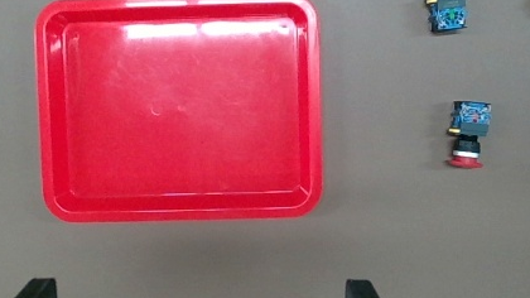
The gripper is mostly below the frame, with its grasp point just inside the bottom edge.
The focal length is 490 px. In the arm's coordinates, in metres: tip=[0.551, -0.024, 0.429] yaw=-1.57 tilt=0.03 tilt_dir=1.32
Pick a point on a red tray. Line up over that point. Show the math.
Red tray: pixel (181, 111)
Going straight down, the gripper lands at: (235, 127)
Offset right in the image ≈ -0.066 m
Offset up in the image ≈ 0.020 m
Image right, in the arm's axes = (cos(yaw), sin(yaw)) = (cos(-1.57), sin(-1.57)) = (0.001, -1.000)
Image up, in the arm's axes = (-sin(yaw), cos(yaw)) = (1.000, 0.001)
Move = offset right * image right + offset up * image up = -0.066 * (0.001, -1.000) + 0.020 * (1.000, 0.001) = (0.020, 0.066) m
New position = tip + move = (0.551, -0.024) + (0.020, 0.066) = (0.571, 0.042) m
Length of the move = sqrt(0.020^2 + 0.066^2) = 0.069 m
Lined up already (within 0.02 m)? 0.069 >= 0.02, so no
